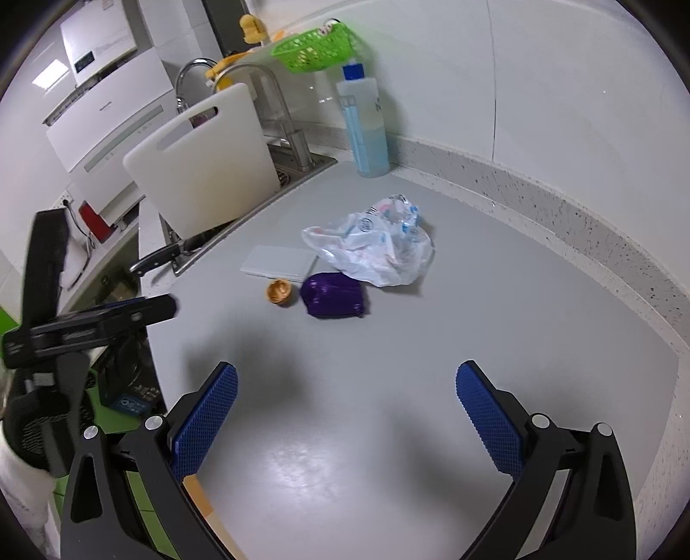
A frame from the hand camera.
Distance of the sink at [302, 166] from the lens? I need it in cm.
Answer: 52.4
Tell me the depth offset from the purple wrapper ball at [334, 295] to the white cutting board at [207, 168]. I need it in cm.
Answer: 10.6
How far is the crumpled white plastic bag at [375, 246] from where the picture was taken? I need it in cm.
Answer: 29.1
Which one is closer to the lens, the black knife handle at [158, 259] or the small orange foil cup at [280, 292], in this image?
Answer: small orange foil cup
The point at [145, 390] or the blue soap bottle at [367, 129]: which one is nearer the camera?
Answer: blue soap bottle at [367, 129]
When you look at this photo, can you tell me which of the two, the point at [299, 244] or the point at [415, 285], is positioned farther away from the camera that took it?
Answer: point at [299, 244]
please estimate depth for the point at [497, 258]
I need it in cm.
Answer: 28.9
which of the point at [544, 362] and the point at [190, 345] does the camera see from farther away
Answer: point at [190, 345]
